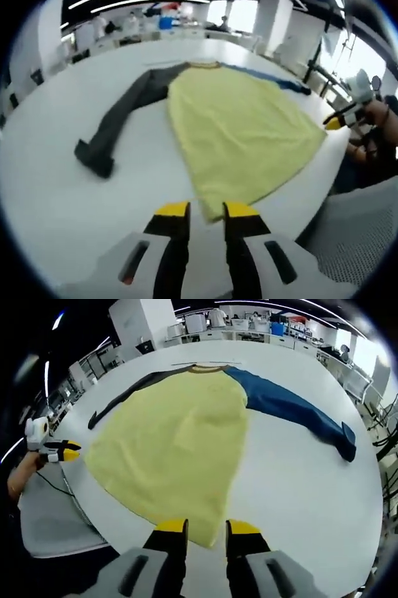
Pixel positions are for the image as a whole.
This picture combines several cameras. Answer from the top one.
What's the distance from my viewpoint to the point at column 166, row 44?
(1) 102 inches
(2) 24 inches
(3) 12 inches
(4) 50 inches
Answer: (2) 24 inches
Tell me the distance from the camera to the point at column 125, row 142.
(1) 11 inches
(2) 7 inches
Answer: (2) 7 inches
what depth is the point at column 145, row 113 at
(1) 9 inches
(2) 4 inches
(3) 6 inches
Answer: (1) 9 inches
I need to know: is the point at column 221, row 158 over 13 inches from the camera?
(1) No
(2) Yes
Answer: (1) No
